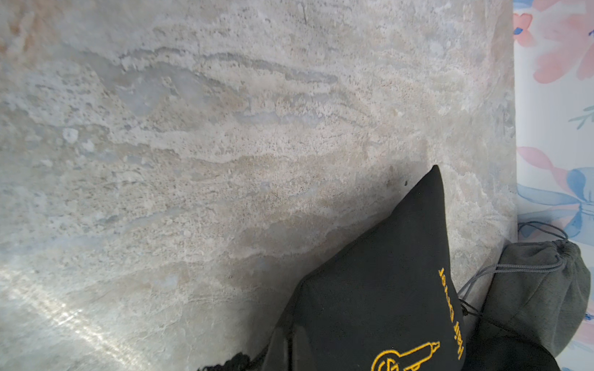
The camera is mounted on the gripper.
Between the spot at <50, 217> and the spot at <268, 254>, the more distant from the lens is the spot at <268, 254>.
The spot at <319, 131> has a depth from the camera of eighteen centimetres.
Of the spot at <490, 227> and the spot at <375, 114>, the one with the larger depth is the spot at <490, 227>.
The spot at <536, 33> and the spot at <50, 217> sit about fifty centimetres from each other.
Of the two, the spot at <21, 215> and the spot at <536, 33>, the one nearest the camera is the spot at <21, 215>.
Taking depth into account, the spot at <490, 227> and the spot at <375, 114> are thirty centimetres apart.
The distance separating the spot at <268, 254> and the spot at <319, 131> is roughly nine centimetres.
